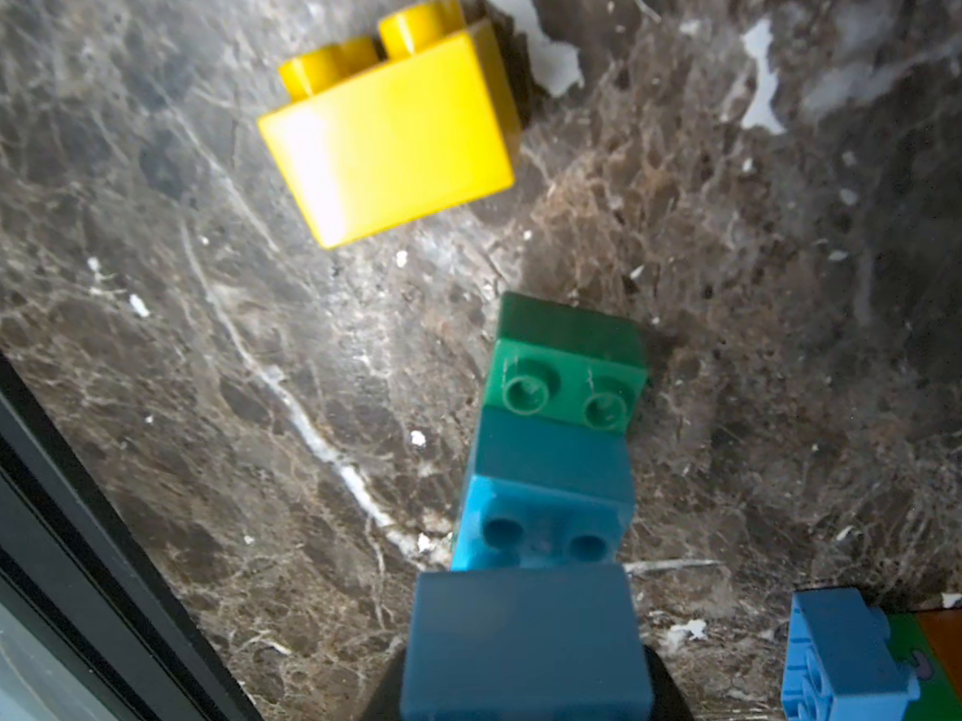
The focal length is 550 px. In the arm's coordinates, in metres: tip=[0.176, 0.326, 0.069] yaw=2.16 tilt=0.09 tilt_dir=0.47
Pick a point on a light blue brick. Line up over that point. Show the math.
Light blue brick: at (545, 497)
Spot straight below the gripper: (523, 667)
Gap right in the picture ≈ 0.003 m
Gap up in the picture ≈ 0.019 m
Picture right, in the arm's axes = (cos(yaw), sin(yaw)) = (cos(2.16), sin(2.16)) = (-0.556, 0.831)
Picture up, in the arm's axes = (-sin(yaw), cos(yaw)) = (-0.831, -0.556)
Move = gap right * picture right + gap up * picture up = 0.003 * (-0.556, 0.831) + 0.019 * (-0.831, -0.556) = (-0.017, -0.008) m
New position = tip + move = (0.176, 0.326) + (-0.017, -0.008) = (0.159, 0.318) m
Distance to move = sqrt((-0.017)^2 + (-0.008)^2) = 0.019 m
Lined up already (within 0.02 m)? 0.019 < 0.02, so yes
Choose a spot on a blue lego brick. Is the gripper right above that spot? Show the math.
Blue lego brick: at (523, 640)
Spot straight below the gripper: (523, 667)
Gap right in the picture ≈ 0.000 m
Gap up in the picture ≈ 0.023 m
Picture right, in the arm's axes = (cos(yaw), sin(yaw)) = (cos(2.16), sin(2.16)) = (-0.556, 0.831)
Picture up, in the arm's axes = (-sin(yaw), cos(yaw)) = (-0.831, -0.556)
Move = gap right * picture right + gap up * picture up = 0.000 * (-0.556, 0.831) + 0.023 * (-0.831, -0.556) = (-0.019, -0.013) m
New position = tip + move = (0.176, 0.326) + (-0.019, -0.013) = (0.157, 0.313) m
Distance to move = sqrt((-0.019)^2 + (-0.013)^2) = 0.023 m
Lined up (within 0.02 m)? 0.023 >= 0.02, so no
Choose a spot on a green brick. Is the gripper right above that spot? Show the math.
Green brick: at (563, 368)
Spot straight below the gripper: (523, 667)
Gap right in the picture ≈ 0.007 m
Gap up in the picture ≈ 0.034 m
Picture right, in the arm's axes = (cos(yaw), sin(yaw)) = (cos(2.16), sin(2.16)) = (-0.556, 0.831)
Picture up, in the arm's axes = (-sin(yaw), cos(yaw)) = (-0.831, -0.556)
Move = gap right * picture right + gap up * picture up = 0.007 * (-0.556, 0.831) + 0.034 * (-0.831, -0.556) = (-0.032, -0.013) m
New position = tip + move = (0.176, 0.326) + (-0.032, -0.013) = (0.144, 0.313) m
Distance to move = sqrt((-0.032)^2 + (-0.013)^2) = 0.035 m
Lined up (within 0.02 m)? 0.035 >= 0.02, so no
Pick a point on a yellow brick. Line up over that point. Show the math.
Yellow brick: at (392, 123)
Spot straight below the gripper: (523, 667)
Gap right in the picture ≈ -0.019 m
Gap up in the picture ≈ 0.079 m
Picture right, in the arm's axes = (cos(yaw), sin(yaw)) = (cos(2.16), sin(2.16)) = (-0.556, 0.831)
Picture up, in the arm's axes = (-sin(yaw), cos(yaw)) = (-0.831, -0.556)
Move = gap right * picture right + gap up * picture up = -0.019 * (-0.556, 0.831) + 0.079 * (-0.831, -0.556) = (-0.055, -0.060) m
New position = tip + move = (0.176, 0.326) + (-0.055, -0.060) = (0.121, 0.266) m
Distance to move = sqrt((-0.055)^2 + (-0.060)^2) = 0.081 m
Lined up already (within 0.02 m)? 0.081 >= 0.02, so no
